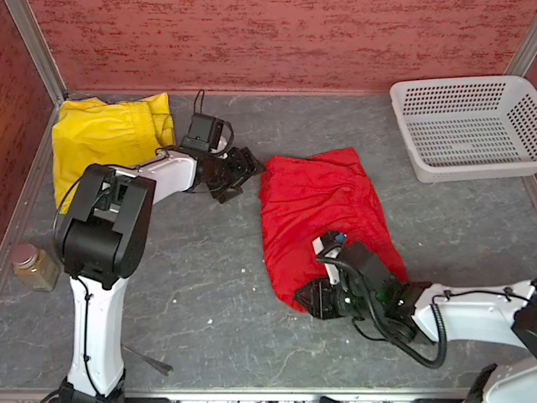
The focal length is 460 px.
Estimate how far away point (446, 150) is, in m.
1.120
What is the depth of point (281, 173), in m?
1.013
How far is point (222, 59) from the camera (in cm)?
118.5
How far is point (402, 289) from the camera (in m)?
0.711
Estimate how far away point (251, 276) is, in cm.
92.1
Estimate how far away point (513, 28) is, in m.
1.121
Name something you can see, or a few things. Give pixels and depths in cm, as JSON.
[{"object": "white plastic basket", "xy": [453, 130], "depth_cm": 115.9}]
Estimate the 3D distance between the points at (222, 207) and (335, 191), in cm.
24.7
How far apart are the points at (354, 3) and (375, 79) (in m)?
0.252
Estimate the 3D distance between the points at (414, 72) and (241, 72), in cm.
46.1
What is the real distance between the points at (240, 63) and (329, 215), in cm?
46.7
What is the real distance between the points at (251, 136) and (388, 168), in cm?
34.0
